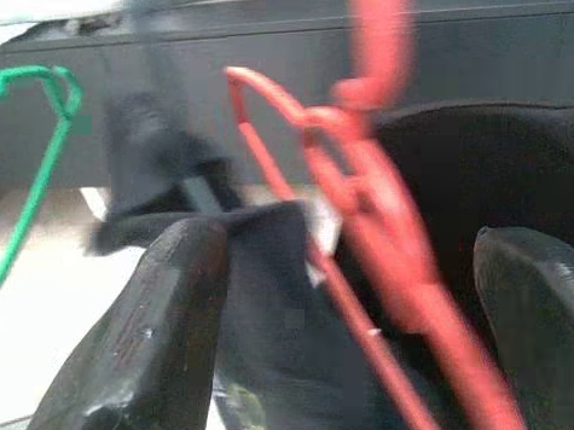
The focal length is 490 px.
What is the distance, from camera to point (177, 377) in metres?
0.067

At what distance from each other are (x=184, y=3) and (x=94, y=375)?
3.006 feet

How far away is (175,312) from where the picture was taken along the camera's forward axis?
69 mm

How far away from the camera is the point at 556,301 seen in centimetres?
6.9

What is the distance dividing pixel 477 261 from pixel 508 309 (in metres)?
0.014

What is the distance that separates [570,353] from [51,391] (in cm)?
6.9

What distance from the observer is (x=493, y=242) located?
90mm

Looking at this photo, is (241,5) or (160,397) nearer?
(160,397)

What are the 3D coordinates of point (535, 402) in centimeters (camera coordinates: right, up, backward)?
(4.0, -3.0, -7.9)

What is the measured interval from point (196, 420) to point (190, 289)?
0.067 ft

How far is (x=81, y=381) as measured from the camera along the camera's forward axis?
62mm

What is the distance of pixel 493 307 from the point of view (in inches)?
3.65

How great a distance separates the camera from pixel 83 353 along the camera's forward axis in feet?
0.218

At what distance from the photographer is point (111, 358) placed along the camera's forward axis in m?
0.063

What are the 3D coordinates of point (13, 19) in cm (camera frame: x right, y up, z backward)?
(-46.5, 33.4, -84.6)

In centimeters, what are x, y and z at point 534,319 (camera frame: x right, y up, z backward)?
(3.9, -1.7, -7.7)

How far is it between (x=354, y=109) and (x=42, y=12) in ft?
3.029

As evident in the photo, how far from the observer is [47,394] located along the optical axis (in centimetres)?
6.5

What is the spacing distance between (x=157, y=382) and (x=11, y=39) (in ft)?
3.237
